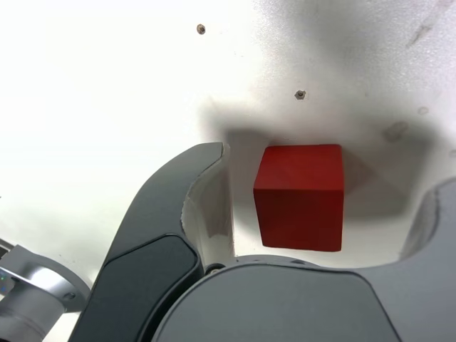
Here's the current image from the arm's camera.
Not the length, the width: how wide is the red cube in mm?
37 mm.
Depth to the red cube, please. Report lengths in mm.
119 mm.
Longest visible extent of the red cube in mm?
54 mm.
